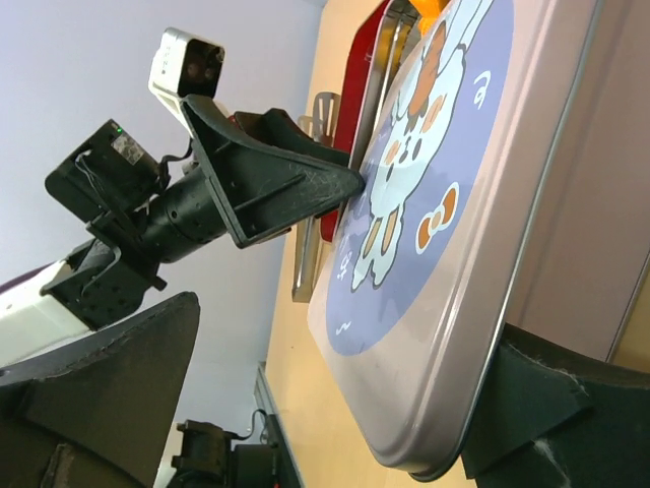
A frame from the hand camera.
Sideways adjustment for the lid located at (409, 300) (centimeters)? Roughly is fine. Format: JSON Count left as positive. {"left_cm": -3}
